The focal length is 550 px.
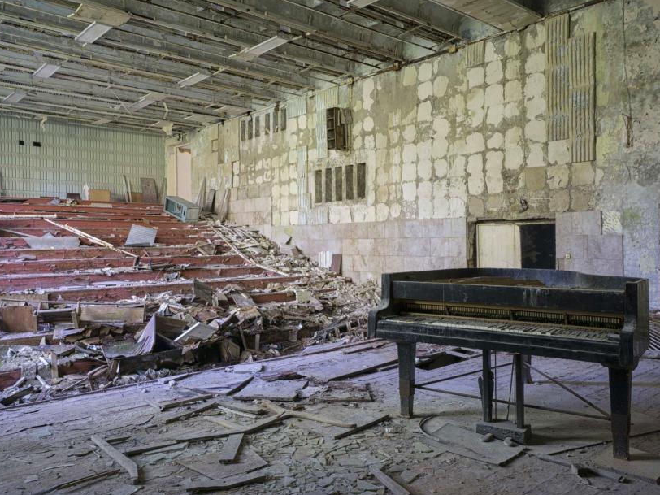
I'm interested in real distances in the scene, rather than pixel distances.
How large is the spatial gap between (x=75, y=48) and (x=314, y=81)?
5.13 m

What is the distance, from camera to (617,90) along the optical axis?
7.86 m

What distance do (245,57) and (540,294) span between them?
8.70 meters

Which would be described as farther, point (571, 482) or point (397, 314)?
point (397, 314)

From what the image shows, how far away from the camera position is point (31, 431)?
4.14 meters

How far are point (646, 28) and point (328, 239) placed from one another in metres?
7.46

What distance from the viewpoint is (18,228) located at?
11276 mm

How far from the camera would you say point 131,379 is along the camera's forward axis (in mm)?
6685

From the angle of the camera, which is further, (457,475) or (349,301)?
(349,301)

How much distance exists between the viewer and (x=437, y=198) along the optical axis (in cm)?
1027

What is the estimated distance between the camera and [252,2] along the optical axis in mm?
8500

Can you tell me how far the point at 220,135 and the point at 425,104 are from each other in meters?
8.36

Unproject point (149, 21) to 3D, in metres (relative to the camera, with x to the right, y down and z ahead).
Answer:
(-3.00, -3.76, 9.05)

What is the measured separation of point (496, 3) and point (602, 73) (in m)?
1.87

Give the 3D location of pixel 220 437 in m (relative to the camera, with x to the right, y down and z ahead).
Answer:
(-0.78, 1.36, 3.91)

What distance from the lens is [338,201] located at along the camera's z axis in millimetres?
12589

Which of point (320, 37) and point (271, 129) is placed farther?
point (271, 129)

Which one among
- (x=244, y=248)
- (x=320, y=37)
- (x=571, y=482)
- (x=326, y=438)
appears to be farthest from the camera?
(x=244, y=248)

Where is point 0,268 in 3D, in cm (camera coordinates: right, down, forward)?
(-555, 35, 917)

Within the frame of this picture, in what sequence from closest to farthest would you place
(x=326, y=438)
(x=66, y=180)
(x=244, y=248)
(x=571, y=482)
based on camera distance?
1. (x=571, y=482)
2. (x=326, y=438)
3. (x=244, y=248)
4. (x=66, y=180)

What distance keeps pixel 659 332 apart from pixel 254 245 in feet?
30.5

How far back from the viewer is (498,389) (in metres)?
5.06

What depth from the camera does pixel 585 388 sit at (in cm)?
502
